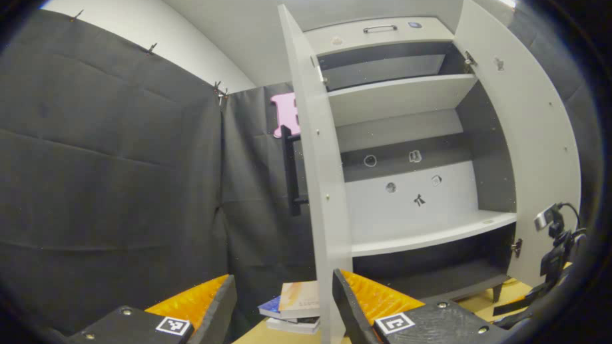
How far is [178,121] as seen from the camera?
100.3cm

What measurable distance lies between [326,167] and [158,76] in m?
1.228

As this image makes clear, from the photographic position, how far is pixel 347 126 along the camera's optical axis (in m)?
0.845

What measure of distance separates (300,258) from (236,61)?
10.128ft

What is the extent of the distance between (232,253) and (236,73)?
2.618 metres

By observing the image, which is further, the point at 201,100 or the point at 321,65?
the point at 201,100

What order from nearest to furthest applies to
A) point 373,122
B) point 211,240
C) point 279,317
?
point 279,317, point 373,122, point 211,240

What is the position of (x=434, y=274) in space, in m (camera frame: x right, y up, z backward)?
(0.456, -0.393, -0.554)

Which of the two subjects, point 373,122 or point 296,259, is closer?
point 373,122

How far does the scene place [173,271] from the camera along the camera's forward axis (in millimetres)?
721

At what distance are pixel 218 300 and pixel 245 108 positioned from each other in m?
1.441

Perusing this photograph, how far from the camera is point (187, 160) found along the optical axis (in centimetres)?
100.1

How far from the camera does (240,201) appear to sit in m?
1.161

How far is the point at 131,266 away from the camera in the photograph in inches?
22.01

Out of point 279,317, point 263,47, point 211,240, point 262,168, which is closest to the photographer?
point 279,317

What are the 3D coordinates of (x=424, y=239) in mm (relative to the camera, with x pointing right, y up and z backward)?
(312, -194, -466)

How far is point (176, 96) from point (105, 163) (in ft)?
2.167

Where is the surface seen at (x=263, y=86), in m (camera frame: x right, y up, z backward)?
(-0.295, 0.706, -1.414)

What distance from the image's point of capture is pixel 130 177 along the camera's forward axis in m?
0.673

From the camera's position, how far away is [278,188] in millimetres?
1178

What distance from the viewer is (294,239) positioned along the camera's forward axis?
1.091 metres

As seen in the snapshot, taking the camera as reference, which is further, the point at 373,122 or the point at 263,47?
the point at 263,47

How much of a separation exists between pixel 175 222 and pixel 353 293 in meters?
0.971
